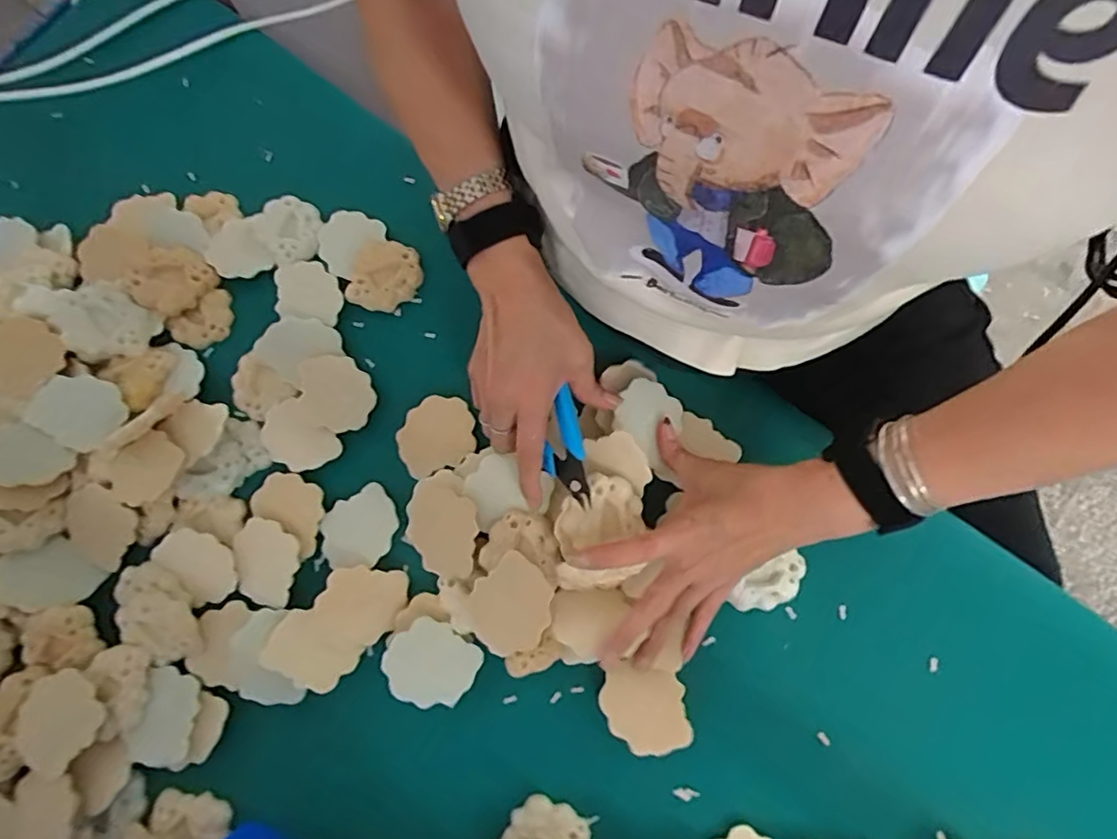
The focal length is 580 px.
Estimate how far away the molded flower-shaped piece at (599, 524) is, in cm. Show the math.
Edge pixels: (599, 473), (599, 588)
Real size ≈ 8.1 cm
Size in the image = 588 − 473 = 115 px
Distance = focal length × real size ÷ size in the image = 580 × 8.1 ÷ 115 = 40.9 cm
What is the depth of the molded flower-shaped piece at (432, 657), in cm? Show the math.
Edge pixels: (387, 641), (473, 683)
Real size ≈ 6.9 cm
Size in the image = √((473 − 387)² + (683 − 641)²) = 96 px
Distance = focal length × real size ÷ size in the image = 580 × 6.9 ÷ 96 = 41.7 cm
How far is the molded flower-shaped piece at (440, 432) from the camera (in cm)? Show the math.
Edge pixels: (429, 396), (429, 476)
Real size ≈ 6.4 cm
Size in the image = 476 − 396 = 80 px
Distance = focal length × real size ÷ size in the image = 580 × 6.4 ÷ 80 = 46.4 cm
